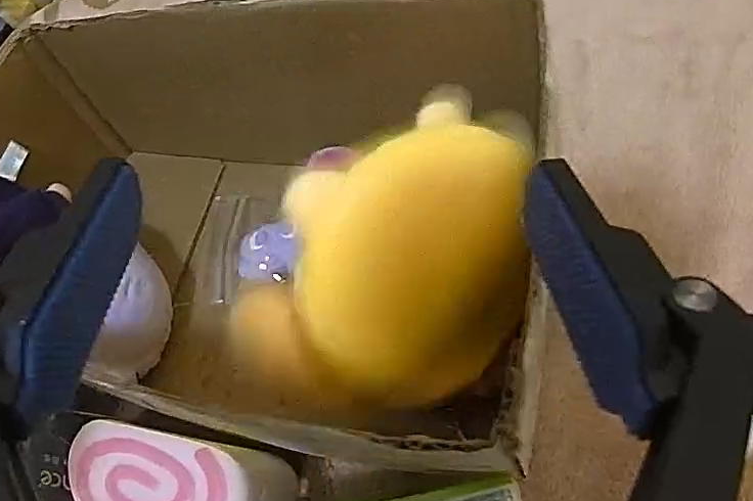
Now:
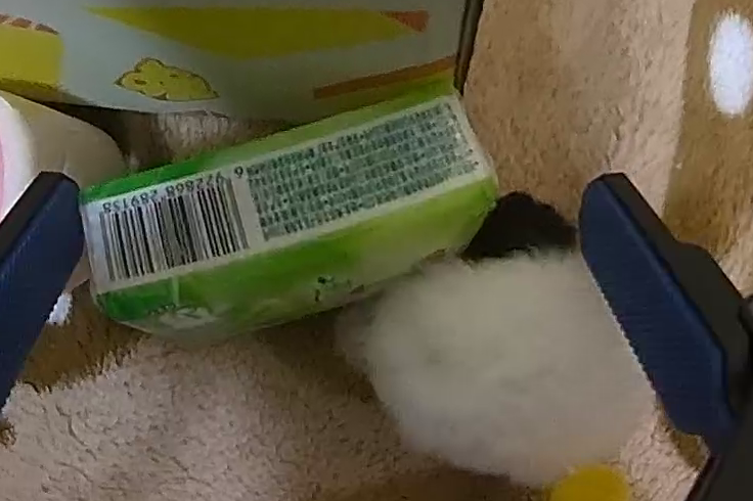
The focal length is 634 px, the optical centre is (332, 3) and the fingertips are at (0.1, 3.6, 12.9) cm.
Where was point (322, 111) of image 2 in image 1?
[432, 481]
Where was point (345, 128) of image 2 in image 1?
[444, 499]
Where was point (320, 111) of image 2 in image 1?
[431, 480]
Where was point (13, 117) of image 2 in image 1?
[235, 466]
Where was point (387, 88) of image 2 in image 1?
[471, 475]
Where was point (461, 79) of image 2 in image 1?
[522, 469]
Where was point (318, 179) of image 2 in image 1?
out of view
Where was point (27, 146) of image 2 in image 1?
[243, 485]
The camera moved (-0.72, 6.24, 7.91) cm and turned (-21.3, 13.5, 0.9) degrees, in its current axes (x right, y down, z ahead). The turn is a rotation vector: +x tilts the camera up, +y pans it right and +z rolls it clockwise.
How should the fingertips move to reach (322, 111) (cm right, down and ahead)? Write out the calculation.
In image 1: (432, 481)
Lens distortion: too large to triangulate
Depth by eye ~ 14.4 cm
Right of the camera = (x - centre x) * depth / focal length = (322 - 332) * 14.4 / 634 = -0.2 cm
Down from the camera = (y - centre y) * depth / focal length = (111 - 3) * 14.4 / 634 = 2.5 cm
From the fingertips = (right, down, depth) - fingertips = (-0.2, 2.5, 14.4) - (0.1, 3.6, 12.9) = (-0.3, -1.1, 1.5) cm
Between the fingers? no
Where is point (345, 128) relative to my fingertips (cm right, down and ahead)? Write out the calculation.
In image 1: (444, 499)
Lens distortion: too large to triangulate
Depth by eye ~ 11.3 cm
Right of the camera = (x - centre x) * depth / focal length = (345 - 332) * 11.3 / 634 = 0.2 cm
Down from the camera = (y - centre y) * depth / focal length = (128 - 3) * 11.3 / 634 = 2.2 cm
From the fingertips = (right, down, depth) - fingertips = (0.2, 2.2, 11.3) - (0.1, 3.6, 12.9) = (0.1, -1.4, -1.6) cm
Between the fingers? maybe
